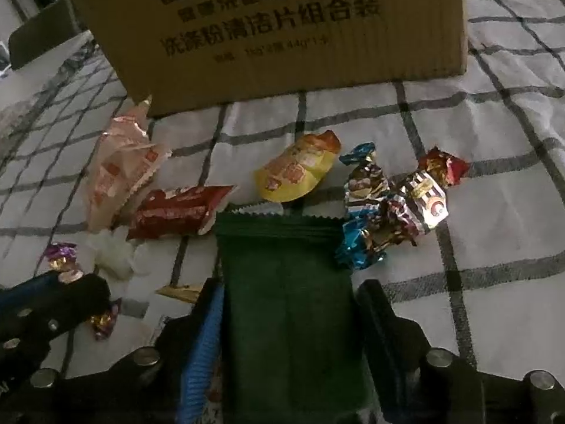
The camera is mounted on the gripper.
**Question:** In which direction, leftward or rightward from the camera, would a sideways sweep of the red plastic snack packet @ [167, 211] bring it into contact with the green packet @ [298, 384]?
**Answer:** rightward

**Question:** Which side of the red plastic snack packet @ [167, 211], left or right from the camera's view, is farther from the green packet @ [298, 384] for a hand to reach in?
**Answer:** left

